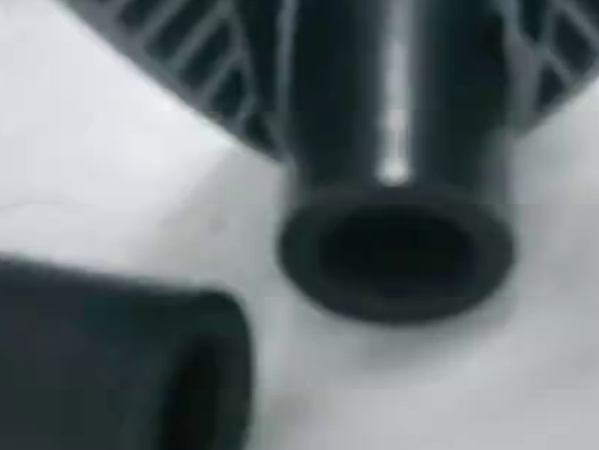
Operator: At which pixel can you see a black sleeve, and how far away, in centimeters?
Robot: [398, 193], 6.9 cm
